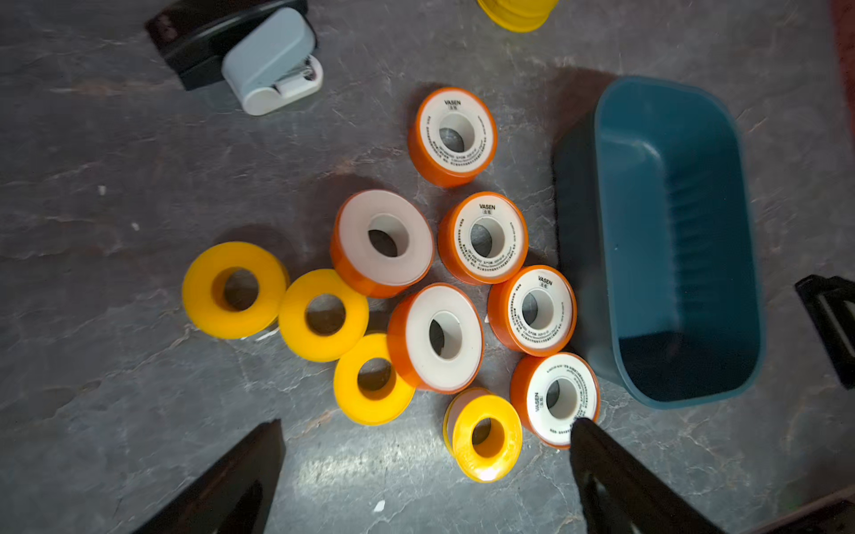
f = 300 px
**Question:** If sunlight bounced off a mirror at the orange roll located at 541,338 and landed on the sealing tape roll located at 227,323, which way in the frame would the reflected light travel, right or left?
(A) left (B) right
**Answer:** (A)

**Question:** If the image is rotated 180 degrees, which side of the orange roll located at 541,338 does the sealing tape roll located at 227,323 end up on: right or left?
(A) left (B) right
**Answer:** (B)

